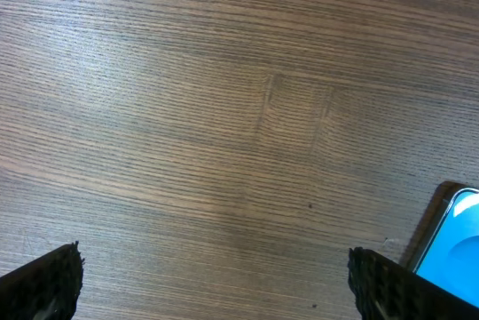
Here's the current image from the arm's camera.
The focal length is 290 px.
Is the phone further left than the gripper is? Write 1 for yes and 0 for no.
0

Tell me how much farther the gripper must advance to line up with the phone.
7.1 centimetres.

